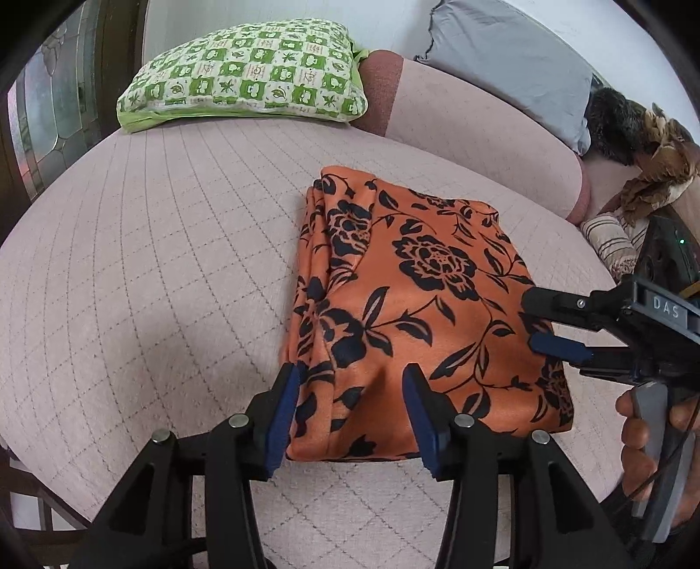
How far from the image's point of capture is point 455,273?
0.194 metres

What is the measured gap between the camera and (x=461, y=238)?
23.4 cm

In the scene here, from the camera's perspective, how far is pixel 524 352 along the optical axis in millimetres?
164

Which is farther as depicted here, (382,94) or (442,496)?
(382,94)

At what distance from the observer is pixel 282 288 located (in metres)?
0.207

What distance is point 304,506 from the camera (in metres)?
0.123

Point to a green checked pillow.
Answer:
[249,74]

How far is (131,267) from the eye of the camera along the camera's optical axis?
181 millimetres

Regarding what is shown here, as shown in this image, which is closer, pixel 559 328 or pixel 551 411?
pixel 551 411

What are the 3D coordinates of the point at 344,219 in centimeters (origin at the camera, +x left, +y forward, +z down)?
(0.7, 19.9, -6.0)

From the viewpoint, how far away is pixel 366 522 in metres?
0.124

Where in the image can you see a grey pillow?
[502, 65]

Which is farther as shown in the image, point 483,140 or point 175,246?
point 483,140

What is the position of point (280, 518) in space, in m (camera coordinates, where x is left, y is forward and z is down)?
(0.043, 0.115, 0.128)

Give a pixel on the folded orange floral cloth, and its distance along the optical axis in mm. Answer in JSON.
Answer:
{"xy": [419, 306], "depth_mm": 162}

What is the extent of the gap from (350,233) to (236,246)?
10.7 cm

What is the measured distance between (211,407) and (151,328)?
79mm

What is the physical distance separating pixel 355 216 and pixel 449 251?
0.267 ft

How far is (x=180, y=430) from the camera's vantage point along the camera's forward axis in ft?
0.407

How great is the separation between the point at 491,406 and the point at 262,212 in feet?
0.867
